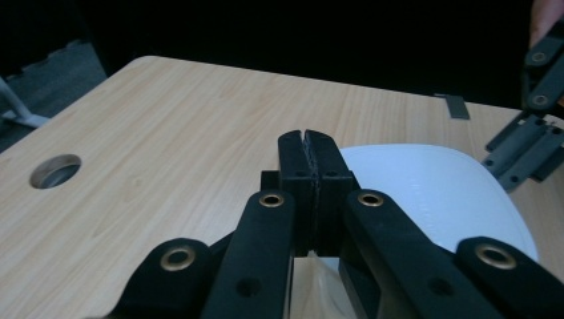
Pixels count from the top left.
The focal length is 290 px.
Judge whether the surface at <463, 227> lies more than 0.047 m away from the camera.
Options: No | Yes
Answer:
Yes
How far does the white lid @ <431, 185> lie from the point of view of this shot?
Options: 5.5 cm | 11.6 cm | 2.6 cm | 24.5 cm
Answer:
11.6 cm
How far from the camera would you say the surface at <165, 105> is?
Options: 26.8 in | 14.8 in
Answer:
14.8 in
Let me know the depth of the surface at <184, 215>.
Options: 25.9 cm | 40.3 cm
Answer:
25.9 cm
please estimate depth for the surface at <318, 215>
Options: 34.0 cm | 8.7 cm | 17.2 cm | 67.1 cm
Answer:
8.7 cm
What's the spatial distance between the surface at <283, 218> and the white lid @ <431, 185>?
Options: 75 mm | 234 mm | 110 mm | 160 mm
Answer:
75 mm
